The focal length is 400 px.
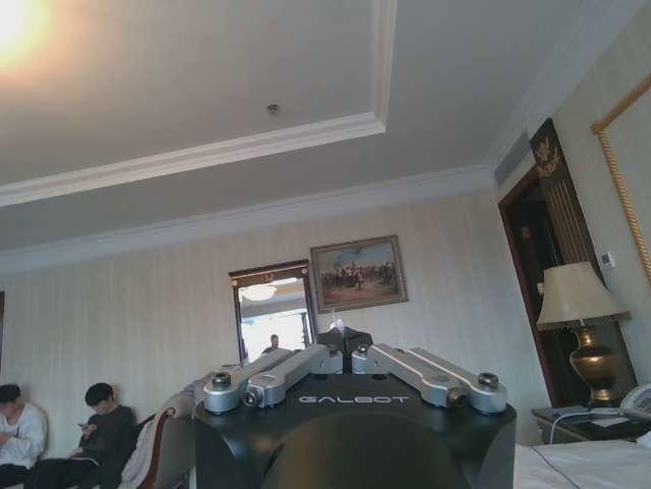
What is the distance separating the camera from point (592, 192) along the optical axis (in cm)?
222.2

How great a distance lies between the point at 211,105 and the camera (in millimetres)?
2466

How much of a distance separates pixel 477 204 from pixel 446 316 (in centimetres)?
107.6

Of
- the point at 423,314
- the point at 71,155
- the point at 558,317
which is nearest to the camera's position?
the point at 558,317

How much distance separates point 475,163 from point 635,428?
2538mm

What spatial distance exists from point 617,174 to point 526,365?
1.895 metres

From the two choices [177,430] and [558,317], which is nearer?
[558,317]

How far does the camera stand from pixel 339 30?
203.7 cm

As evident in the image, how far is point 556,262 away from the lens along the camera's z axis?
3231mm

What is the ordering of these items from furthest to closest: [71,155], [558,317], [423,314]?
[423,314], [71,155], [558,317]

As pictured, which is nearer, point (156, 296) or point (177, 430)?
point (177, 430)

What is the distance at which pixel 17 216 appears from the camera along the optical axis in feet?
10.653

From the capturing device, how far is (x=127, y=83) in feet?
7.116

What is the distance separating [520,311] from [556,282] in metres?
1.368

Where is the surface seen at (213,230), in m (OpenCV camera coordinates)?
(-1.049, -0.168, 3.871)

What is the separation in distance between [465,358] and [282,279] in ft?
5.693

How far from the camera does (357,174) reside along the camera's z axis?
11.474 ft

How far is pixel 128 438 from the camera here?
3097 millimetres

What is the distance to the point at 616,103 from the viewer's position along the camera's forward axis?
191.1cm

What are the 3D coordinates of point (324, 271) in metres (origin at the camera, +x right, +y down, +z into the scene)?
(0.036, 0.215, 3.671)

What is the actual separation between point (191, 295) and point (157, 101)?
194.6 cm

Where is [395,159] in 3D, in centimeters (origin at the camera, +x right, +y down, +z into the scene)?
(61.8, -73.9, 332.1)

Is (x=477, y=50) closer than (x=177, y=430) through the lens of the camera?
Yes
